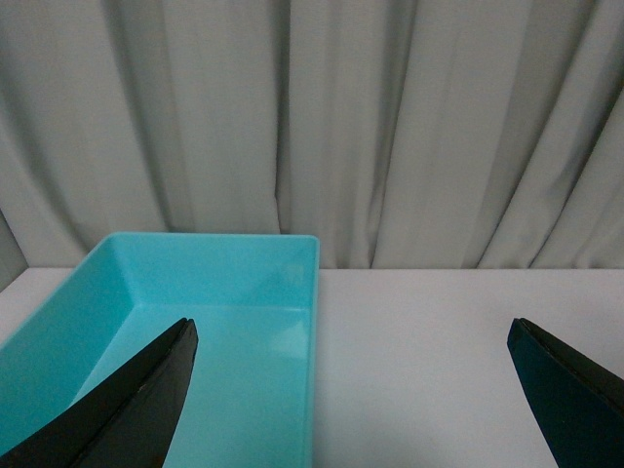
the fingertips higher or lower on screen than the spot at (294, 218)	lower
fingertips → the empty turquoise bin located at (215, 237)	35.0 centimeters
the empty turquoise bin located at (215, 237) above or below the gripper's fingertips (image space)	above
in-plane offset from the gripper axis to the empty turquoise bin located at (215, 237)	left: 11.4 centimeters and down: 14.4 centimeters
